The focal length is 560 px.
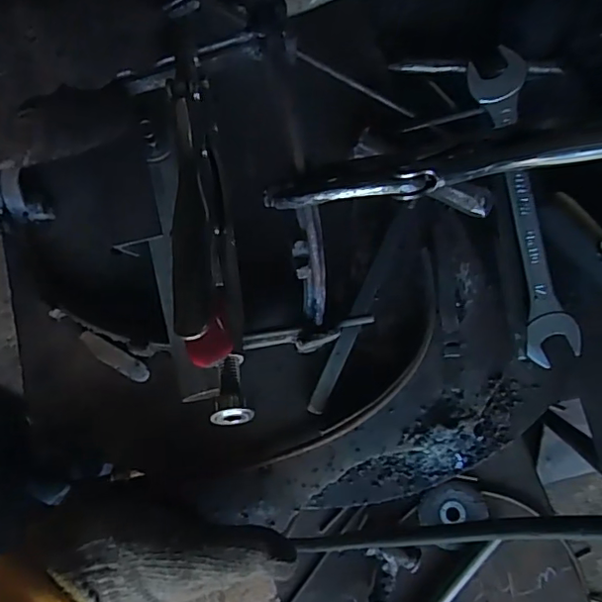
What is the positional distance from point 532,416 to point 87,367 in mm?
289

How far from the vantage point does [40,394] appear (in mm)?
341

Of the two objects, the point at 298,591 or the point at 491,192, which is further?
the point at 298,591

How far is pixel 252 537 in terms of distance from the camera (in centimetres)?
29.7

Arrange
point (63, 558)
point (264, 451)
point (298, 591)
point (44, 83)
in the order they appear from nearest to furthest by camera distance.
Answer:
point (44, 83), point (63, 558), point (264, 451), point (298, 591)

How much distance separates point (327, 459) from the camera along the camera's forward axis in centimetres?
34.0

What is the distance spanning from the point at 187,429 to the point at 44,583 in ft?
0.347

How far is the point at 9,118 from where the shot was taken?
0.722ft

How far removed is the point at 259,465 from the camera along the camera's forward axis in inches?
13.09

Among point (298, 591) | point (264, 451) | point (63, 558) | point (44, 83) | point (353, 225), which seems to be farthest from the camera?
point (298, 591)

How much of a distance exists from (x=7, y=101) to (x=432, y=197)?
254 millimetres

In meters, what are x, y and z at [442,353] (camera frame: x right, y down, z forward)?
(0.089, 0.033, 0.354)

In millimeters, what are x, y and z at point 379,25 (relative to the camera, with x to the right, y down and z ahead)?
(60, -209, 425)

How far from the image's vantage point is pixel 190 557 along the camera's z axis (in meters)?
0.284

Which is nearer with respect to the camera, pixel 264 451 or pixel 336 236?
pixel 264 451

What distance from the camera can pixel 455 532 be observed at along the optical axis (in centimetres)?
38.3

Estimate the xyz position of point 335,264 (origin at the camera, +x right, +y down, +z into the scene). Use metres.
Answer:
(0.022, -0.024, 0.369)

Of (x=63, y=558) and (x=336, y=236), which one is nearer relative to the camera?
(x=63, y=558)

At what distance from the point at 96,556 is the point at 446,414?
0.693 ft

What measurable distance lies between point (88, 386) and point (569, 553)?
0.541 m

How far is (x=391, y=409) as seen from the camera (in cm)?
34.6

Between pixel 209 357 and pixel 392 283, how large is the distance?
0.202m

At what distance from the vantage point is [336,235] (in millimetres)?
370
